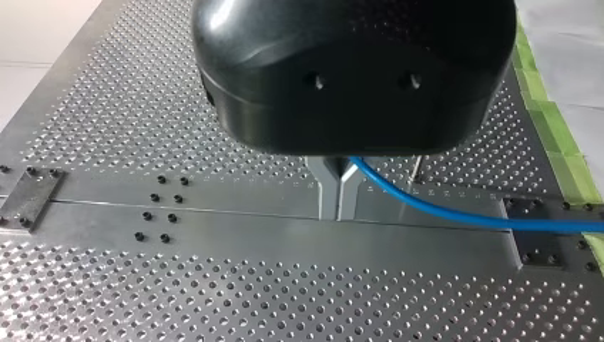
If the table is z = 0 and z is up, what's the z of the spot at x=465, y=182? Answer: 0.0 centimetres
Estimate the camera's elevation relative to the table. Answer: 43.5 centimetres
